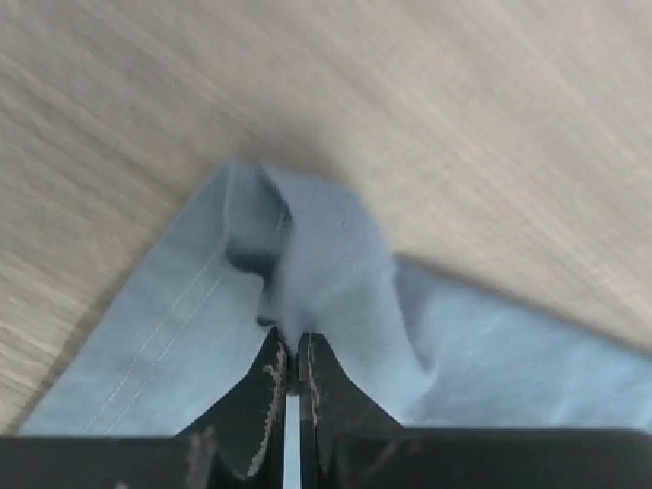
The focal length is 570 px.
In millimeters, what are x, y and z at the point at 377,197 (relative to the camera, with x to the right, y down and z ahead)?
(15, -14, 172)

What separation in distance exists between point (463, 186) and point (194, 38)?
89 millimetres

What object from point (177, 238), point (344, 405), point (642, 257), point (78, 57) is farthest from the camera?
point (642, 257)

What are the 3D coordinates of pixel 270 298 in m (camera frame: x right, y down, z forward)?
(-0.017, 0.016, 0.170)

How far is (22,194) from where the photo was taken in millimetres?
145

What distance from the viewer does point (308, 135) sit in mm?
160

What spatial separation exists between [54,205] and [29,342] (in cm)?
4.1

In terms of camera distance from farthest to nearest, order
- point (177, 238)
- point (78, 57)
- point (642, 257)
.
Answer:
1. point (642, 257)
2. point (177, 238)
3. point (78, 57)

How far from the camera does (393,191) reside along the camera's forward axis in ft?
0.568

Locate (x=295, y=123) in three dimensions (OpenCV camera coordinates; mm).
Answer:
(-8, -33, 158)

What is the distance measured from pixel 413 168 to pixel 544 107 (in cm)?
4.5

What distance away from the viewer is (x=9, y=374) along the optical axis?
15.9 cm

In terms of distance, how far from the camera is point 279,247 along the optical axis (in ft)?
0.545

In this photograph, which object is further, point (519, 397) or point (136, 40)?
point (519, 397)

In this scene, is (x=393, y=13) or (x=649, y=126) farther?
(x=649, y=126)

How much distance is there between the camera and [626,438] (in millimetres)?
35

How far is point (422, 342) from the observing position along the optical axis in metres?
0.192

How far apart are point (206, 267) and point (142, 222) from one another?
0.022 m

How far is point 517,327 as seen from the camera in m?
0.202

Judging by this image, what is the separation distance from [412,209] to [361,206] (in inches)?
0.69

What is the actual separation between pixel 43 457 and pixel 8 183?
0.131m

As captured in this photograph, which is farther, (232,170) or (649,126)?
(649,126)

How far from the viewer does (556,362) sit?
0.697ft
